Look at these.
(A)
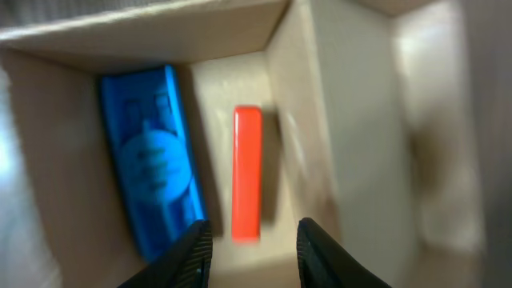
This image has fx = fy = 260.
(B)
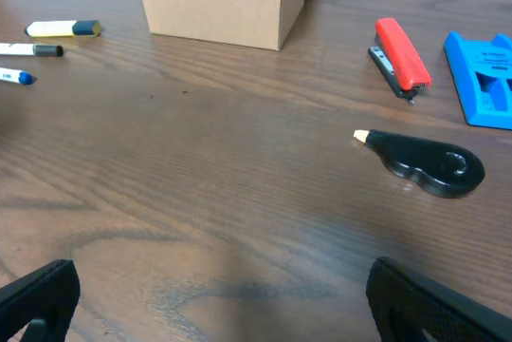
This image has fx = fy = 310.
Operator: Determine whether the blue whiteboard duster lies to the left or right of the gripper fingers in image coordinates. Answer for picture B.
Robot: Right.
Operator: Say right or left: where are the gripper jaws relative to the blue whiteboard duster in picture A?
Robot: Right.
